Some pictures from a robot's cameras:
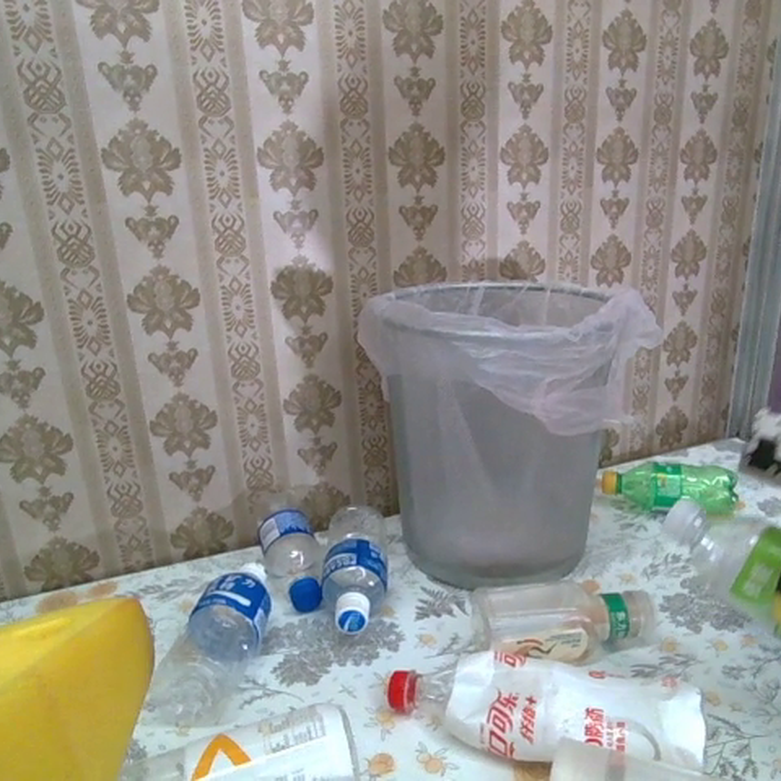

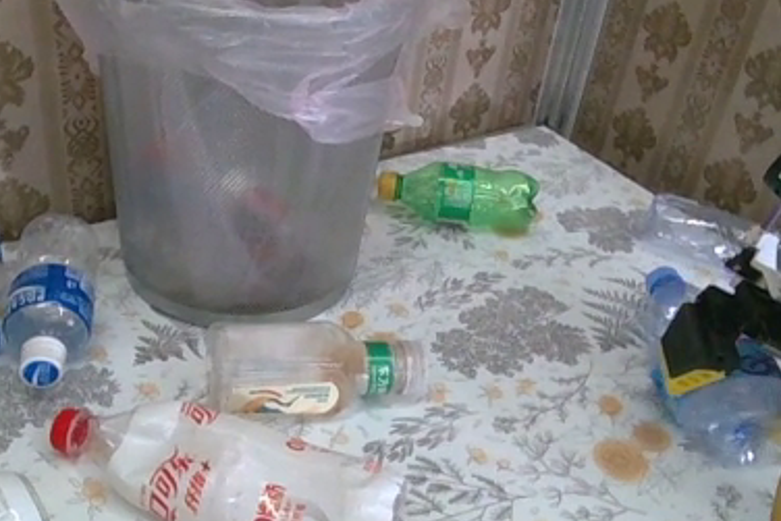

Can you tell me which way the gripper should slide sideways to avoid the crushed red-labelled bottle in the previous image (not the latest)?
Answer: Left
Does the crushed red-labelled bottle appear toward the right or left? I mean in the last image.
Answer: Left
